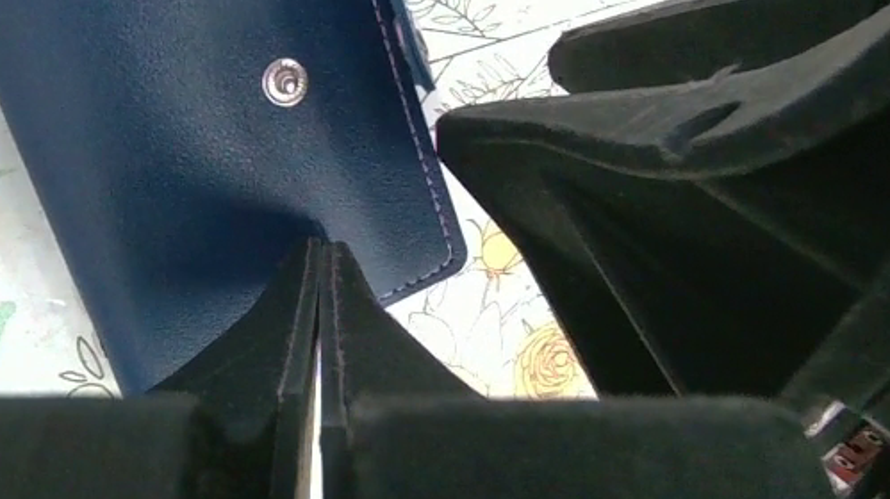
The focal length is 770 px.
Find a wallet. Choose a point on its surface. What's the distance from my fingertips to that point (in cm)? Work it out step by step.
Where the fingertips would meet: pixel (322, 258), depth ≈ 14.9 cm
Wallet: pixel (195, 38), depth ≈ 13.6 cm
Ahead = object depth − fingertip depth = 13.6 − 14.9 = -1.3 cm
Right of the fingertips ≈ -2.2 cm
Down from the fingertips ≈ -4.1 cm
Total distance = √(ahead² + right² + down²) = √((-1.3)² + (-2.2)² + (-4.1)²) = 4.8 cm
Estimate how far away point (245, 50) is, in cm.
13.9
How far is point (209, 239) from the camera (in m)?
0.143
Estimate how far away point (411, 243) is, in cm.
15.9
